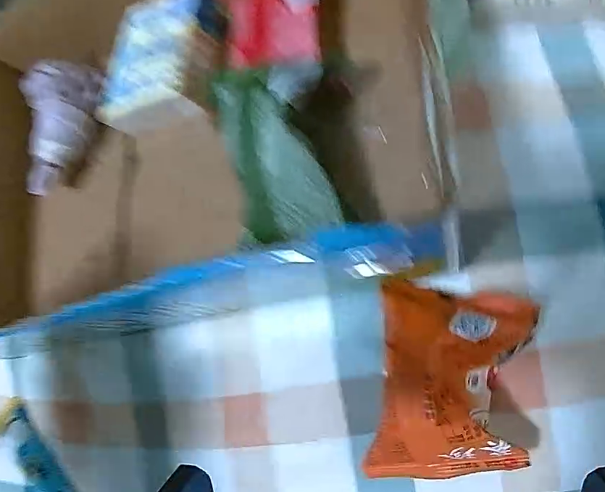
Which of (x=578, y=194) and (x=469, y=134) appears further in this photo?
(x=469, y=134)

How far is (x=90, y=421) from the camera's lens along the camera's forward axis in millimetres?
266

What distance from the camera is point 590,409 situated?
169 mm

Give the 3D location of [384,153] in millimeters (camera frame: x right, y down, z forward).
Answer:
(42, -50, 234)

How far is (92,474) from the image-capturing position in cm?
25.7

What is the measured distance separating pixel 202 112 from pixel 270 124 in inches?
4.17

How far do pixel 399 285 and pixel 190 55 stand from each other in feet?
0.625

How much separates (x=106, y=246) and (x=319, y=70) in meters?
0.181

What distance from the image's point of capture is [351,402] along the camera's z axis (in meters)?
0.211

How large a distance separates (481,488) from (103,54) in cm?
42.6

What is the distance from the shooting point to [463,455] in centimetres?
16.5

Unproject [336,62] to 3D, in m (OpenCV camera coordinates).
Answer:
(0.016, -0.114, 0.259)

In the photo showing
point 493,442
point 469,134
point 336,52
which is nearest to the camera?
point 493,442

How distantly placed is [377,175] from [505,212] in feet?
0.226

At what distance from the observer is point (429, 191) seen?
21.9cm

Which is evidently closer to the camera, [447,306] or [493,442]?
[493,442]

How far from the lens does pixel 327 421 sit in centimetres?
21.3

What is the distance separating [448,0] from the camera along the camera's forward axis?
0.764ft

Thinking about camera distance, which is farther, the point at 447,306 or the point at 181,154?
the point at 181,154

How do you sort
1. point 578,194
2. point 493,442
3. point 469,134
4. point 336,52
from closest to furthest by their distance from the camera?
point 493,442
point 578,194
point 469,134
point 336,52

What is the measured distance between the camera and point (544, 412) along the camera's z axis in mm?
177

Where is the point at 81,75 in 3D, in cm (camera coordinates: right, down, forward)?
(-18.0, -14.2, 30.9)

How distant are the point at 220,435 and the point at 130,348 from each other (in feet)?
0.273
